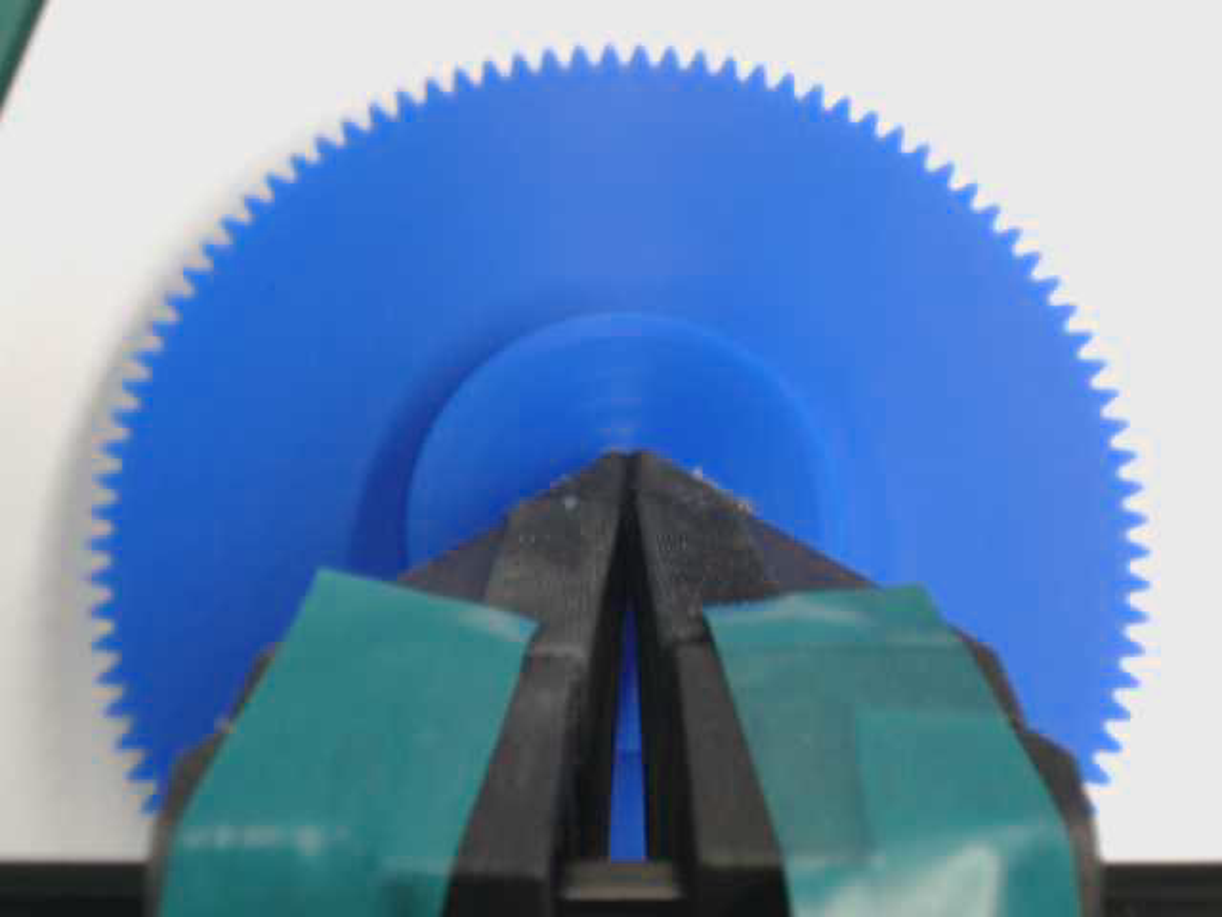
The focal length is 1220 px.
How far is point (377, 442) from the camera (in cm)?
16.2
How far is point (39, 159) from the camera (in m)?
0.151
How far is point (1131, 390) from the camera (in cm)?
15.5
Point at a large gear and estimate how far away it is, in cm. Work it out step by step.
Location: (634, 214)
Edges: (123, 424), (1099, 412)
Apparent size = sqrt((1099 - 123)^2 + (424 - 412)^2) = 976 px
Actual size: about 12.9 cm
Distance from the camera = focal length * actual size / apparent size = 1220 * 12.9 / 976 = 16.1 cm
